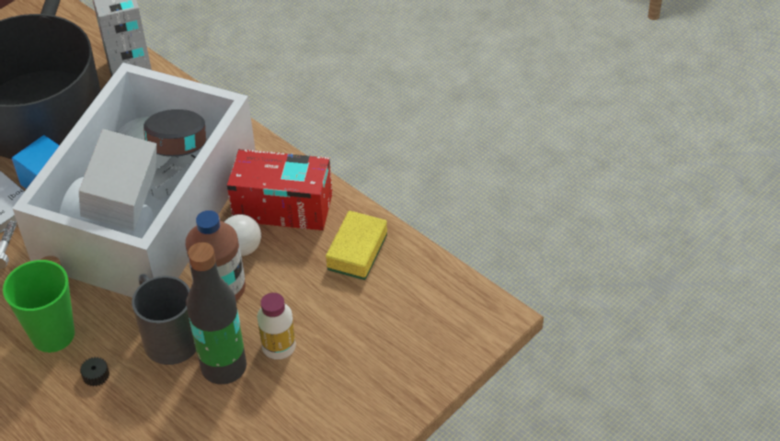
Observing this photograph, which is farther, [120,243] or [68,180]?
[68,180]

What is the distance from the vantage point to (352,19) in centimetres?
329.0

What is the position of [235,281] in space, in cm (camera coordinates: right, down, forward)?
(-20.4, 8.1, 183.1)

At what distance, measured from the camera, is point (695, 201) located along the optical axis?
9.472 ft

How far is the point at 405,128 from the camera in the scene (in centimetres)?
304.9

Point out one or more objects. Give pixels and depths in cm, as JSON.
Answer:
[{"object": "bottle", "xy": [276, 327], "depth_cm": 174.3}, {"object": "bolt", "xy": [5, 243], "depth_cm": 190.9}]

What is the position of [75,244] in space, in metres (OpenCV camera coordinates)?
(-0.415, 0.032, 1.821)

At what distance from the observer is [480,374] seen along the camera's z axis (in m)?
1.770

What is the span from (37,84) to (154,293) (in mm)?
526

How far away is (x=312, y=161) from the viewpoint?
191.8cm

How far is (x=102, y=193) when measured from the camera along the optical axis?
5.856 feet

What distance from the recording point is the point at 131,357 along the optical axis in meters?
1.800

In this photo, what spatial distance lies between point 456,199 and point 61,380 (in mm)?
1285

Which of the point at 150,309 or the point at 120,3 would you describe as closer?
the point at 150,309

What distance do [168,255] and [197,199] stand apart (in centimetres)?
9.1

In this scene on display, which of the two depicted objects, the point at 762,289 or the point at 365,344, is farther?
the point at 762,289

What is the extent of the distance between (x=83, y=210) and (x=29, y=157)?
0.186 meters

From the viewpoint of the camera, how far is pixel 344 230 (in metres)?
1.894
